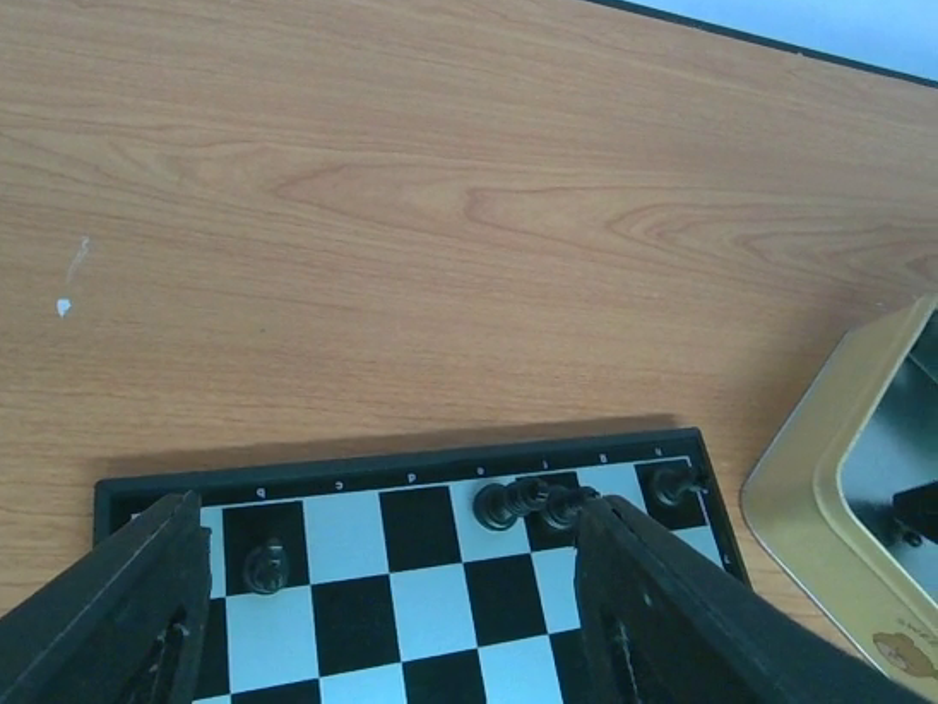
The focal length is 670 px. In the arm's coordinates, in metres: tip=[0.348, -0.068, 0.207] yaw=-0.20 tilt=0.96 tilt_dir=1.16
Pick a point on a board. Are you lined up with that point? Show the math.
Board: at (408, 605)
Going straight down, the gripper lands at: (256, 610)
Offset right in the picture ≈ 0.058 m
Offset up in the picture ≈ 0.004 m
Picture right, in the arm's axes = (cos(yaw), sin(yaw)) = (cos(-0.20), sin(-0.20)) = (0.980, -0.199)
Picture up, in the arm's axes = (-sin(yaw), cos(yaw)) = (0.199, 0.980)
Move = offset right · picture right + offset up · picture up = 0.058 · (0.980, -0.199) + 0.004 · (0.199, 0.980) = (0.058, -0.008) m
Goal = tip + move = (0.348, -0.068) + (0.058, -0.008) = (0.406, -0.076) m
Distance to move = √(0.058² + (-0.008)²) = 0.059 m
Lined up (within 0.02 m)? 0.059 ≥ 0.02, so no
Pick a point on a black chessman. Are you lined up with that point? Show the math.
Black chessman: at (502, 506)
Going straight down, the gripper lands at: (256, 610)
Offset right in the picture ≈ 0.096 m
Offset up in the picture ≈ 0.041 m
Picture right, in the arm's axes = (cos(yaw), sin(yaw)) = (cos(-0.20), sin(-0.20)) = (0.980, -0.199)
Picture up, in the arm's axes = (-sin(yaw), cos(yaw)) = (0.199, 0.980)
Move = offset right · picture right + offset up · picture up = 0.096 · (0.980, -0.199) + 0.041 · (0.199, 0.980) = (0.102, 0.021) m
Goal = tip + move = (0.348, -0.068) + (0.102, 0.021) = (0.450, -0.047) m
Distance to move = √(0.102² + 0.021²) = 0.104 m
Lined up (within 0.02 m)? 0.104 ≥ 0.02, so no
